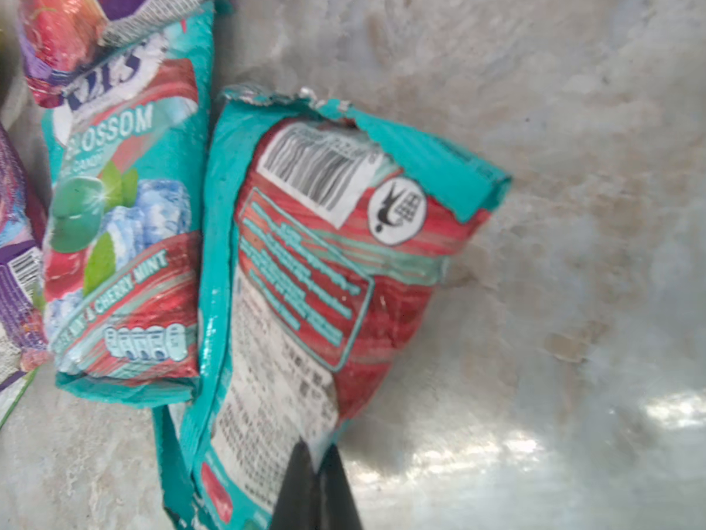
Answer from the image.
Measured point to point, point (6, 242) and the flat teal glossy snack packet seen at (320, 265) are 0.215 m apart.
The real-world distance between point (273, 136) and point (93, 429) is approximately 0.207 m.
distance from point (165, 253) to point (111, 322) is roughly 0.036 m
Point (24, 315) is farther from the camera than point (111, 322) by 0.060 m.
Relative to the camera, point (165, 253) sits at a depth of 0.136 m.
The camera sees the flat teal glossy snack packet seen at (320, 265) at a depth of 0.090 m.
